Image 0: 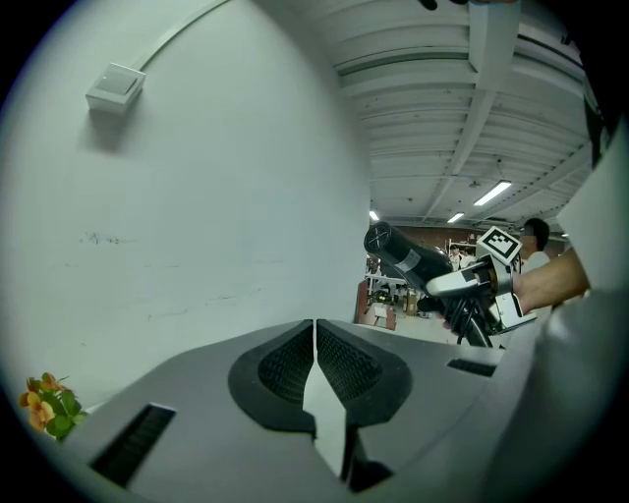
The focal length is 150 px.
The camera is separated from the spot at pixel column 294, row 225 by 53.9cm.
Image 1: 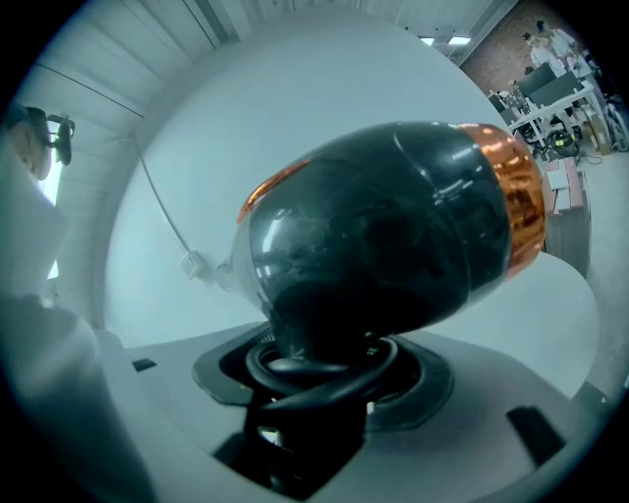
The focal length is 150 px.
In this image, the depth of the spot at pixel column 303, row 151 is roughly 45.5cm.
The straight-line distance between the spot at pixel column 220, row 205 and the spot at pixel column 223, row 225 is 8.0cm.
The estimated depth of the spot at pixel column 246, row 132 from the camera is 44.9cm.
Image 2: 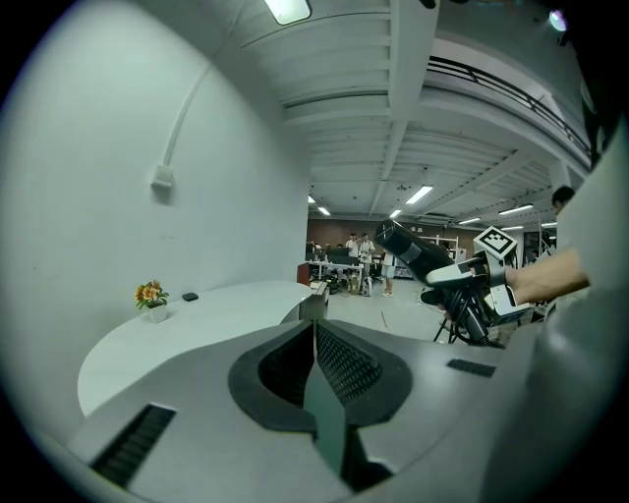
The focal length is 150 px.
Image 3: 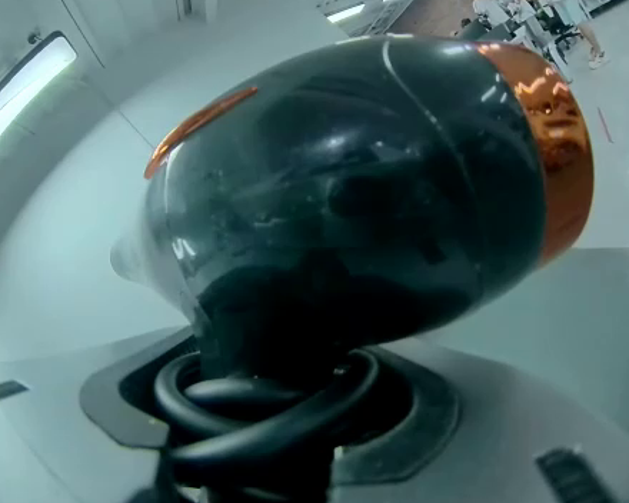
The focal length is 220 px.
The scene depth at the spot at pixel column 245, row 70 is 108.8cm.
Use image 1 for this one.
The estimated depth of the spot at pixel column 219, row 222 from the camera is 49.7cm.
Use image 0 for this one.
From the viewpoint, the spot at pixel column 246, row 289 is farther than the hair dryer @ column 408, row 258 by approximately 20.2cm.
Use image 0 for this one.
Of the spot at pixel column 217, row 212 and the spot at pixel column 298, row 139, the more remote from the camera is the spot at pixel column 298, row 139.
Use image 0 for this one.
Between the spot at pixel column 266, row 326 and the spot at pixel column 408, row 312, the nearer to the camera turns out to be the spot at pixel column 266, row 326.
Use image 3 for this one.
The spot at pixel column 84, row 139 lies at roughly 71.1cm from the camera.
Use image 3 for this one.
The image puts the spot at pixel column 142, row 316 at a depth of 95.4cm.
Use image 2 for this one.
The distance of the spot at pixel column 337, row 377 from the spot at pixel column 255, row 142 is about 137.3cm.
